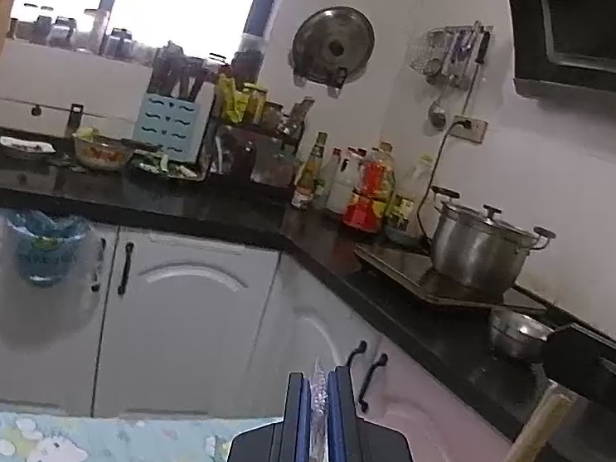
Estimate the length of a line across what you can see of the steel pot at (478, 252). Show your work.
Actual size ≈ 21.1 cm
Edges: (435, 228), (523, 264)
Size in the image = sqrt((523 - 435)^2 + (264 - 228)^2) = 95 px
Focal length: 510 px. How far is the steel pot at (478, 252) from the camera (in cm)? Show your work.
Depth = focal length * actual size / size in the image = 510 * 21.1 / 95 = 113.3 cm
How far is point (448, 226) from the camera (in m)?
1.085
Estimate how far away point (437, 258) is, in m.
1.113
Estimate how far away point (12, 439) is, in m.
0.526
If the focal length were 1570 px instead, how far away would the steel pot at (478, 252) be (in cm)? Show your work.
Depth = focal length * actual size / size in the image = 1570 * 21.1 / 95 = 348.7 cm
